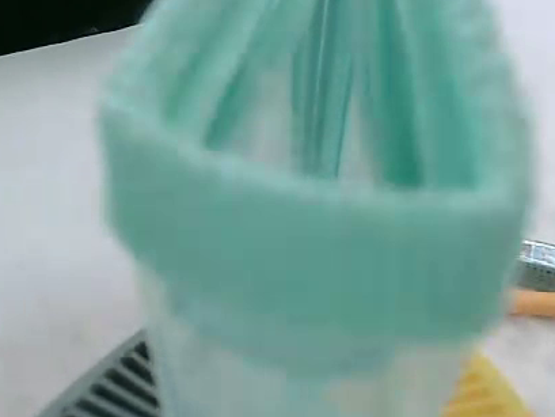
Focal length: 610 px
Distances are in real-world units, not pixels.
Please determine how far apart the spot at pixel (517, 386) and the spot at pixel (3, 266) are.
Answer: 25.3 centimetres
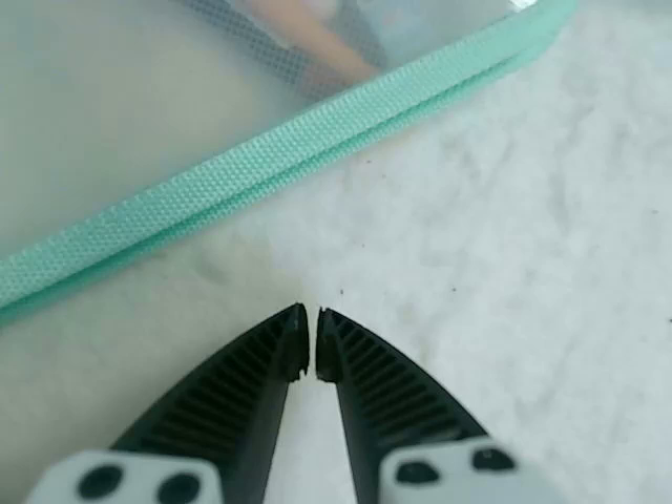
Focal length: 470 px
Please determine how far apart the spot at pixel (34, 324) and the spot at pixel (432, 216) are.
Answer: 11.4 centimetres
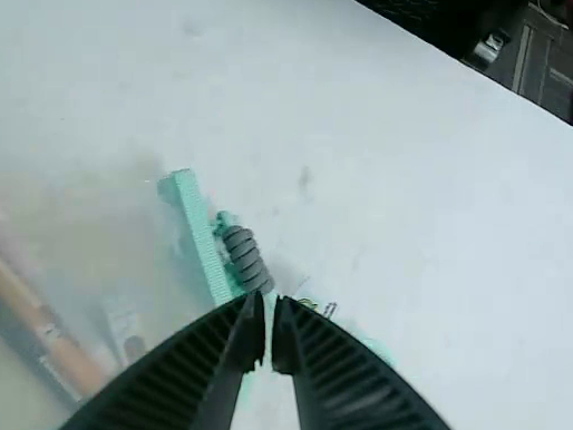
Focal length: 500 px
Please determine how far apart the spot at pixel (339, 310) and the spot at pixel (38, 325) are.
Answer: 16.2 centimetres
